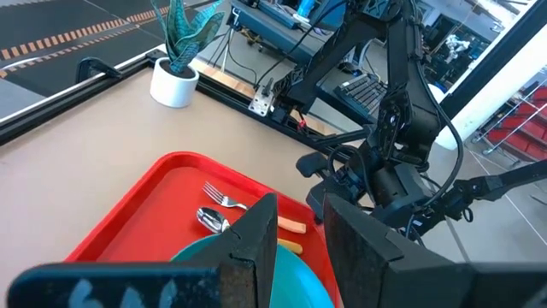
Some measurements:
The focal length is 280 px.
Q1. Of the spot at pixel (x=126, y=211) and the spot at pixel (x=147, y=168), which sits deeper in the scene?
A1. the spot at pixel (x=147, y=168)

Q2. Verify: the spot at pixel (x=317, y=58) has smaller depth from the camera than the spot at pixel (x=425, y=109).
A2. nope

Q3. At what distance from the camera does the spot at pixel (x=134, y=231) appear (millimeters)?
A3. 408 millimetres

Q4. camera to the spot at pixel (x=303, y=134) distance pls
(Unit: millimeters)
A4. 873 millimetres

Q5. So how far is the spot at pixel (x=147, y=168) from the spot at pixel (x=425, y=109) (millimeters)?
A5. 477 millimetres

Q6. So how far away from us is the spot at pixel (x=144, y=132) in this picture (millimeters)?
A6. 596 millimetres

